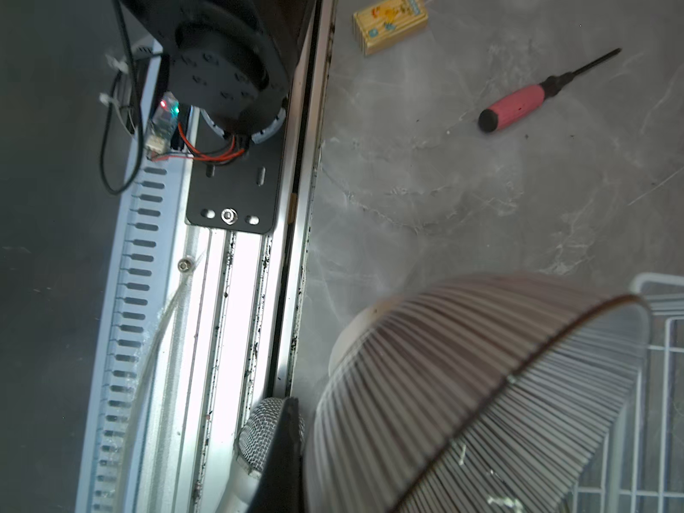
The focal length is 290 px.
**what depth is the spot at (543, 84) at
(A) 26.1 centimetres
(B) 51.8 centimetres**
(A)

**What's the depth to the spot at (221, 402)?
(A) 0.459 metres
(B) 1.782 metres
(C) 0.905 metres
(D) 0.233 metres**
(D)

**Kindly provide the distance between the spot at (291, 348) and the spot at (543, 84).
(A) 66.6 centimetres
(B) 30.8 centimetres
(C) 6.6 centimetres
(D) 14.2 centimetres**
(B)

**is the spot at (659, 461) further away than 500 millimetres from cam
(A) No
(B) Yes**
(A)

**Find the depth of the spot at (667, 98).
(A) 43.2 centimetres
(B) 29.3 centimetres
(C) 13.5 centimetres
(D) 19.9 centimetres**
(B)

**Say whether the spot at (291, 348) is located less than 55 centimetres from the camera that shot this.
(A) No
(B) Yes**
(B)

